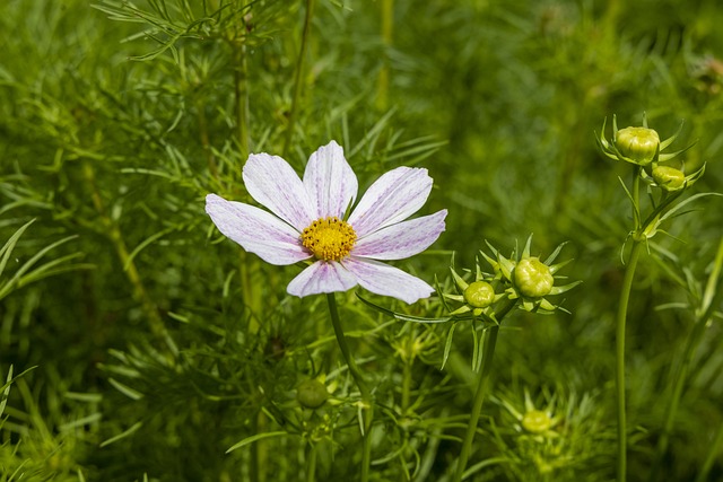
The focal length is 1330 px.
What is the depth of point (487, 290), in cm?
36.6
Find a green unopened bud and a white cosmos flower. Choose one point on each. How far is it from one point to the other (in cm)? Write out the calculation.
Green unopened bud: pixel (637, 145), depth ≈ 38.3 cm
White cosmos flower: pixel (325, 225), depth ≈ 39.7 cm
Offset across the image ≈ 9.3 cm
Depth offset = 39.7 − 38.3 = 1.4 cm
Total distance = √(offset across the image² + depth offset²) = √(9.3² + 1.4²) = 9.4 cm
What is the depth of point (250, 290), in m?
0.47
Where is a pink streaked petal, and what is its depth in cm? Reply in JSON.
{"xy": [257, 230], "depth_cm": 38.1}
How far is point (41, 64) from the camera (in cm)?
56.1
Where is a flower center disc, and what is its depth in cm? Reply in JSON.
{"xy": [329, 238], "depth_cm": 38.8}
